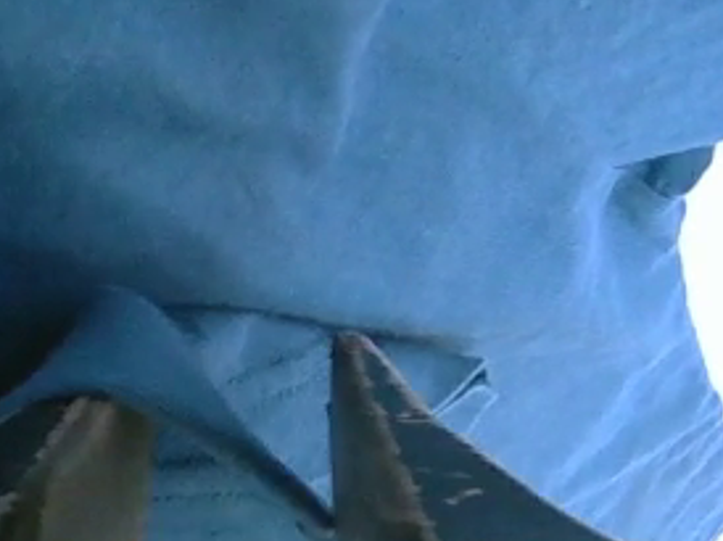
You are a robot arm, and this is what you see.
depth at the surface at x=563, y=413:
12.9 inches
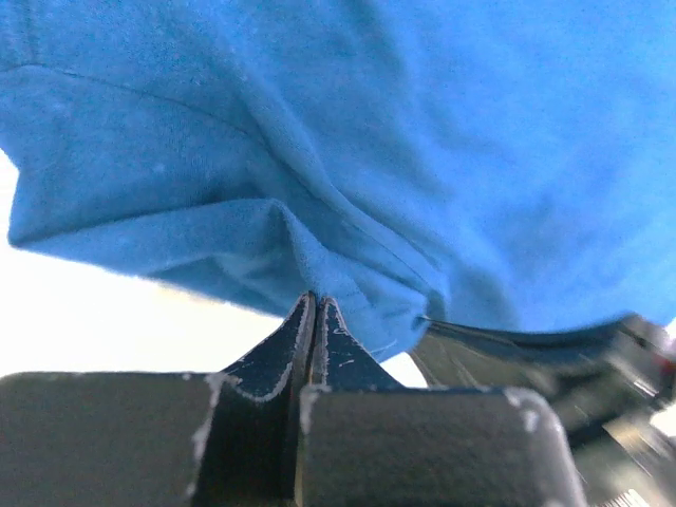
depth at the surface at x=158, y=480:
1.1 inches
